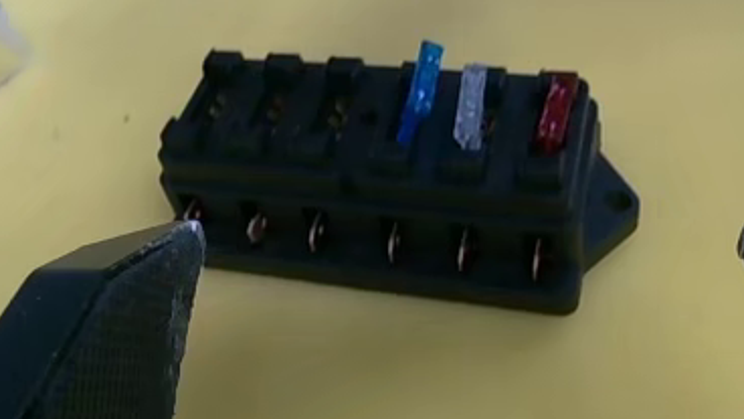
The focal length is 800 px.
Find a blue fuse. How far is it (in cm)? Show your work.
Pixel: (419, 106)
Edge pixels: (407, 143), (436, 44)
Size in the image = sqrt((436 - 407)^2 + (143 - 44)^2) = 103 px
Actual size ≈ 2.1 cm
Distance from the camera = focal length * actual size / size in the image = 800 * 2.1 / 103 = 16.3 cm
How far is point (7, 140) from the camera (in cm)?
21.1
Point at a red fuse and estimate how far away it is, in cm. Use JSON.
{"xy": [552, 126], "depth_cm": 14.5}
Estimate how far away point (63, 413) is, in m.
0.06
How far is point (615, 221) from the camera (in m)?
0.16
